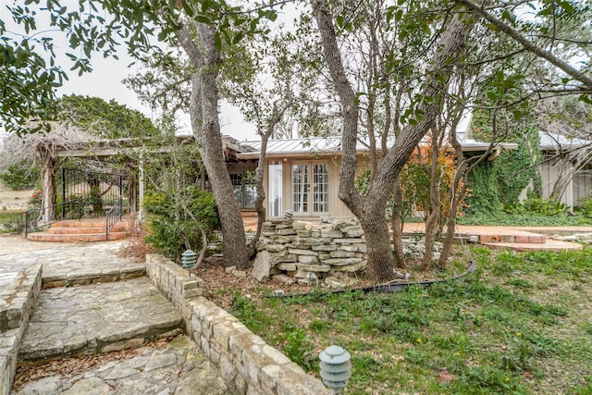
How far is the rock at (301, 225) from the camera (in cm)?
505.5
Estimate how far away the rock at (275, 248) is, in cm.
499.6
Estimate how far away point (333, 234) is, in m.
4.852
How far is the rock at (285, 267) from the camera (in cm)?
495.7
